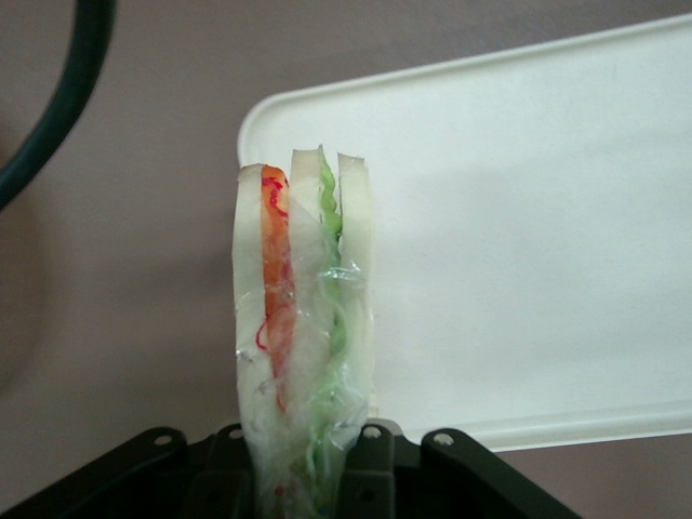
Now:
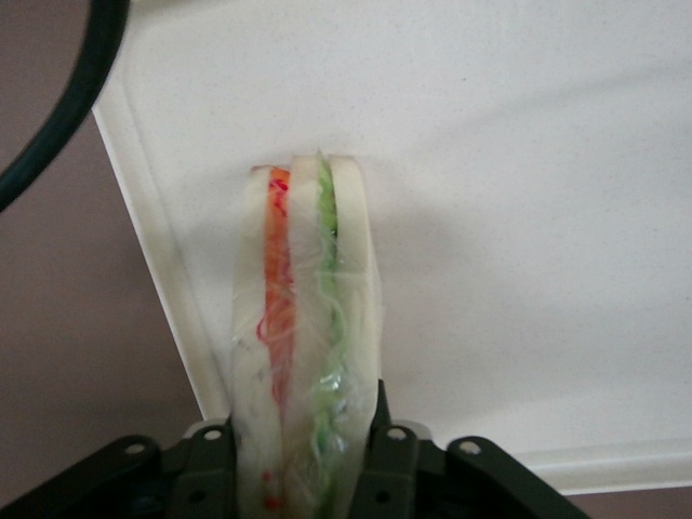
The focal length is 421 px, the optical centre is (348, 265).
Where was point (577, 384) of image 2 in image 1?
[564, 366]
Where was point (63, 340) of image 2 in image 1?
[186, 328]
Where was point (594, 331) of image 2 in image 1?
[575, 328]
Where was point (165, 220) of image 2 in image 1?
hidden
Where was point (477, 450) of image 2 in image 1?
on the gripper
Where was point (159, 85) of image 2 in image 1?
[290, 151]
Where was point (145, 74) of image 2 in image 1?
[281, 143]
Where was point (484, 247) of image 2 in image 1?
[504, 268]
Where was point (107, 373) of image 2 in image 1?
[217, 354]
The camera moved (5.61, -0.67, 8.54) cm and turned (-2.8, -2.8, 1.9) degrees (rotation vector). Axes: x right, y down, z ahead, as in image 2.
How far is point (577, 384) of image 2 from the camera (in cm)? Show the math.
Same point in image 1: (564, 366)
Lens distortion: small
With the camera's turn undone = (564, 366) rotated by (2.8, 2.8, -1.9) degrees = (591, 339)
Disparity in y = 339 - 384 = -45 px
Pixels from centre = 339 - 265 = 74 px
Depth = (focal length * move down - pixels from centre * move ahead) / disparity = (421 * (-0.67) - 74 * 8.54) / (-45) = (-282.07 - 631.96) / (-45) = -914.03 / (-45) = 20.3 cm
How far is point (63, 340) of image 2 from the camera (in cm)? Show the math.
Same point in image 1: (186, 328)
Lens distortion: small
With the camera's turn undone = (186, 328) rotated by (2.8, 2.8, -1.9) degrees = (212, 311)
Disparity in x = 212 - 63 = 149 px
Pixels from centre = 212 - 348 = -136 px
Depth = (focal length * move right - pixels from centre * move ahead) / disparity = (421 * 5.61 - (-136) * 8.54) / 149 = (2361.81 - (-1161.44)) / 149 = 3523.25 / 149 = 23.6 cm
